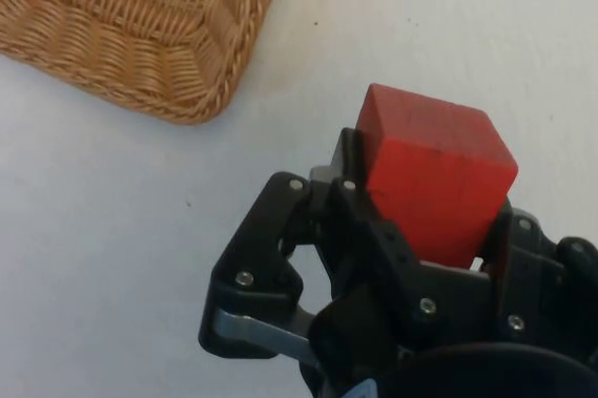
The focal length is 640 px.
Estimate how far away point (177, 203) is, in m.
0.534
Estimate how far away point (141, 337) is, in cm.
61.2
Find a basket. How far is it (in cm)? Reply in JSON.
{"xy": [164, 58], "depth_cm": 44.8}
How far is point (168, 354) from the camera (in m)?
0.626
